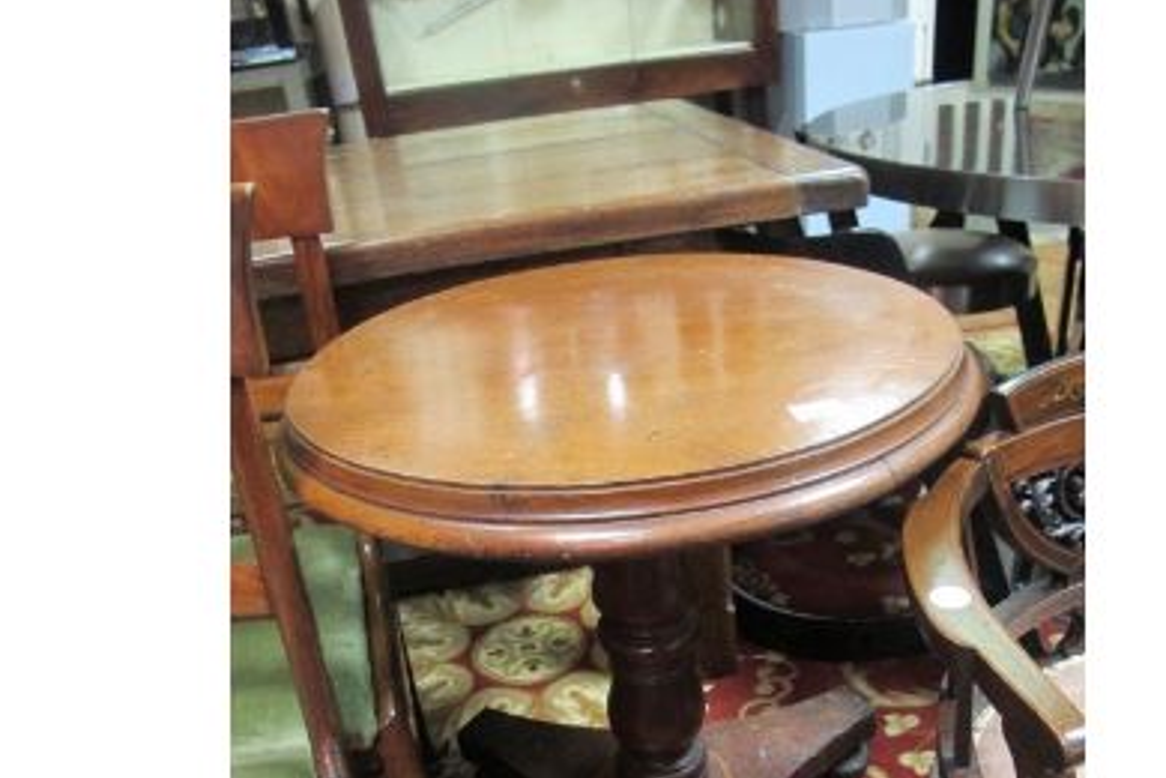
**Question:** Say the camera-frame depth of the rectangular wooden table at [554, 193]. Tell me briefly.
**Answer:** Its depth is about 1.62 metres.

